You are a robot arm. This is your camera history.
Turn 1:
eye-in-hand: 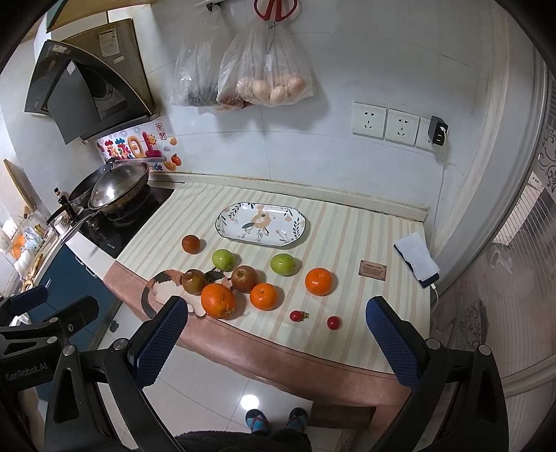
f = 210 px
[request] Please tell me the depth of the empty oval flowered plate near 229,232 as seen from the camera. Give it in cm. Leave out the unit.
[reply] 63.6
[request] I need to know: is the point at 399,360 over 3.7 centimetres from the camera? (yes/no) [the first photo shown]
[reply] yes
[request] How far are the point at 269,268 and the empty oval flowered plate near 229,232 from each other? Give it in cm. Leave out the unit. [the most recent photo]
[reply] 17.8
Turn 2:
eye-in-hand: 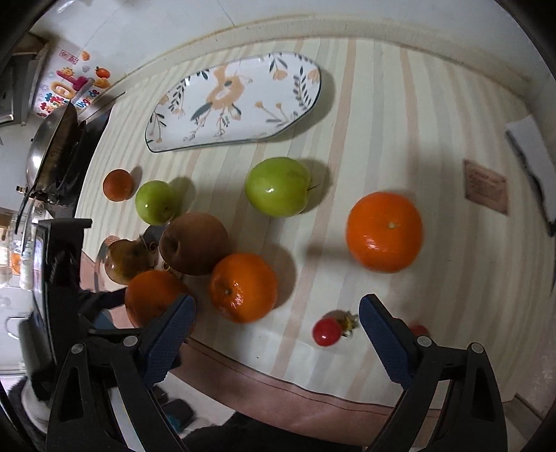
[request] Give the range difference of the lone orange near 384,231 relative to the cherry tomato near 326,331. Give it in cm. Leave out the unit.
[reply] -2.5
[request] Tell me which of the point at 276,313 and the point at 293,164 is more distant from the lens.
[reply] point at 276,313
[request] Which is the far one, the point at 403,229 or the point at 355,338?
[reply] point at 355,338
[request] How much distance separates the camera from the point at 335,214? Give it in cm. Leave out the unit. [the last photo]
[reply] 19.5
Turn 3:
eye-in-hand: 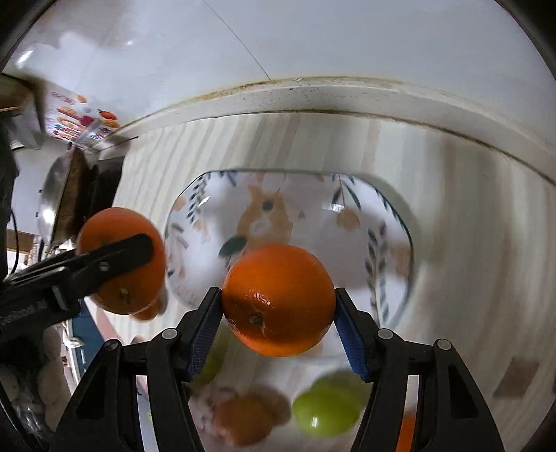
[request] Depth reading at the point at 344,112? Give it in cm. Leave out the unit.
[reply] 20.4
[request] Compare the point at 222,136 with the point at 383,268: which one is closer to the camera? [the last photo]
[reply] point at 383,268
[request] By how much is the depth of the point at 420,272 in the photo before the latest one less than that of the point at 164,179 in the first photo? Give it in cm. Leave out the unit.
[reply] 76.2
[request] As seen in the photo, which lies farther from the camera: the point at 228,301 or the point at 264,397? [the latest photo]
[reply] point at 264,397
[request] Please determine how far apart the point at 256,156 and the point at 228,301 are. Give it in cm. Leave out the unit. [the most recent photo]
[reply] 19.2
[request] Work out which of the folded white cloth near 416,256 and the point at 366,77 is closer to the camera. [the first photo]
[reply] point at 366,77
